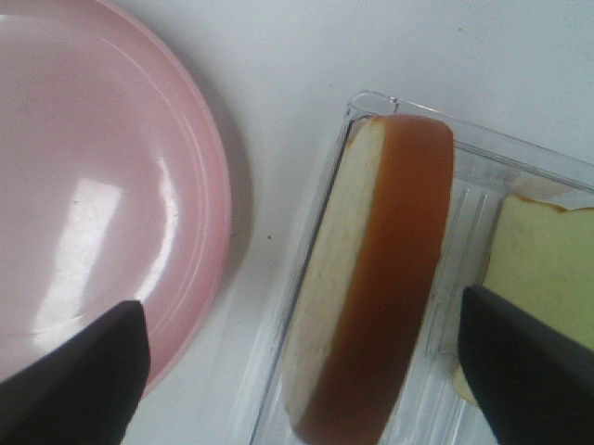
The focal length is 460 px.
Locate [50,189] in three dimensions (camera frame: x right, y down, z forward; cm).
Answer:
(-11.2, -0.8, 21.3)

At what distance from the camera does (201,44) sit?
23.3 cm

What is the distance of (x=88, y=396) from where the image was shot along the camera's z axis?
0.294ft

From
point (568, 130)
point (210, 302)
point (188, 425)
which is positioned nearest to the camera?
point (210, 302)

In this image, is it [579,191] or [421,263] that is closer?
[421,263]

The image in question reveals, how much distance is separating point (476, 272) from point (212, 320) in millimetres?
142

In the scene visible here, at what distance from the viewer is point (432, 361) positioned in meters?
0.249

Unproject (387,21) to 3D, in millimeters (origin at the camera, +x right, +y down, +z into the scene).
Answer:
(47, -97, 244)

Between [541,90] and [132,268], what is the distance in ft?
0.764

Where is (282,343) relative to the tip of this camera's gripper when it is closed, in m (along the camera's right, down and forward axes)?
(-0.008, 0.039, 0.117)

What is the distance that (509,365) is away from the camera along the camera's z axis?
0.097 meters

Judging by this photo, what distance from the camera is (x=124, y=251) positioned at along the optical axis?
0.218m

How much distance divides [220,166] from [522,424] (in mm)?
153

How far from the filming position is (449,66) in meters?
0.249

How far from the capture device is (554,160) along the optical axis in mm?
256

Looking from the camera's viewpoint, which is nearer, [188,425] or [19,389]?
[19,389]

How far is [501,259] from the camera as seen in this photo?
0.240 m

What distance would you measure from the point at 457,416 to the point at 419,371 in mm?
32

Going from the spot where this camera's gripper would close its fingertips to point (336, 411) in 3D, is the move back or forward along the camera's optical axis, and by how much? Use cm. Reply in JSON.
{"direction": "back", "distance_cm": 1.8}

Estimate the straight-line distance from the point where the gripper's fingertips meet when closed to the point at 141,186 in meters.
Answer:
0.123

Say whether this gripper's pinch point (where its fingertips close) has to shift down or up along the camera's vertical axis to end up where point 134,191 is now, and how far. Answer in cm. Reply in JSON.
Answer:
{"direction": "up", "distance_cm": 3.8}

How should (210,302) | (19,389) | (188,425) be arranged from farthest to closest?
(188,425), (210,302), (19,389)

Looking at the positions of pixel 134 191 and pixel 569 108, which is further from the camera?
pixel 569 108

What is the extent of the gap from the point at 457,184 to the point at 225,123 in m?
0.127

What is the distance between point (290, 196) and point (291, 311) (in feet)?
0.194

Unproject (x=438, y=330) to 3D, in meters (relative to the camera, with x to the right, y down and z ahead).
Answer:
(0.075, 0.066, 0.249)

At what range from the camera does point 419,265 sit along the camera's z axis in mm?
96
